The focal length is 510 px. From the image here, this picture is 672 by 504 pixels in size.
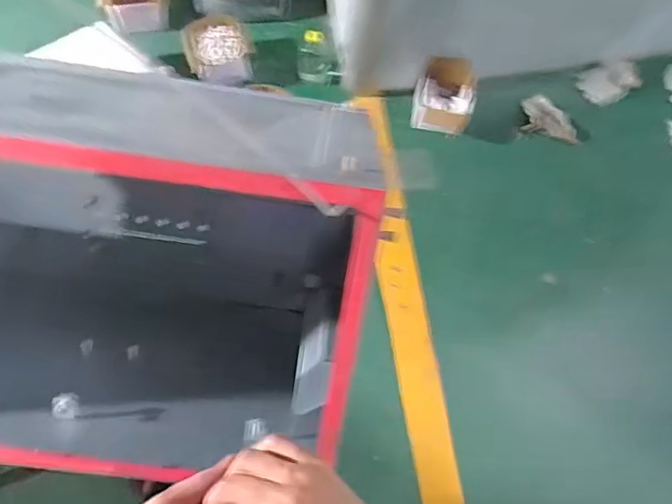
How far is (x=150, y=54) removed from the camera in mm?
1422

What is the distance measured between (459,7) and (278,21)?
512mm

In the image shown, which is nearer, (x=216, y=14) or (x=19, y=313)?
(x=19, y=313)

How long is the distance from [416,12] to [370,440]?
43.86 inches

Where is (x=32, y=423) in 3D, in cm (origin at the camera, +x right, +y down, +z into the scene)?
(-44.2, 25.0, 74.7)

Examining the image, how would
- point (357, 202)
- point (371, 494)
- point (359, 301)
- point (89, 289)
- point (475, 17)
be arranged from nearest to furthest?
1. point (357, 202)
2. point (359, 301)
3. point (89, 289)
4. point (371, 494)
5. point (475, 17)

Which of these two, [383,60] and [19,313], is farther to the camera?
[383,60]

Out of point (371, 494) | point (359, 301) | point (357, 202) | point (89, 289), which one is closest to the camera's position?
point (357, 202)

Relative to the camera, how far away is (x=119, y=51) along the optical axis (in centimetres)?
138.6

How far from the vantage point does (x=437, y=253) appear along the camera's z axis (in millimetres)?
1347

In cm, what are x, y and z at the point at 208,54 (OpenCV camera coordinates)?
(-34.4, -53.1, 137.9)

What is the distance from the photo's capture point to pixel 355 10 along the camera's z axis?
145.9cm

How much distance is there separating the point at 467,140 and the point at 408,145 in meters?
0.168

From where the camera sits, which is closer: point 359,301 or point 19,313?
point 359,301

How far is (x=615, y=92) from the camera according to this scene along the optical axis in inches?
59.84

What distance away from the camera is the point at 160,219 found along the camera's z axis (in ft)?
2.277

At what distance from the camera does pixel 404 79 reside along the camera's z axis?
1439 mm

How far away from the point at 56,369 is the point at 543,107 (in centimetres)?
139.4

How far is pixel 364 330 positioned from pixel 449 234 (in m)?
0.330

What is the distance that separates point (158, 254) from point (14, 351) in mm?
274

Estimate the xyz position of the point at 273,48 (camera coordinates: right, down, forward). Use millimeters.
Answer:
(-192, -623, 1566)

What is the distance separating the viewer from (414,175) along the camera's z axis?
1.450 metres

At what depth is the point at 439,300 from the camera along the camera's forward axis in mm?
1330
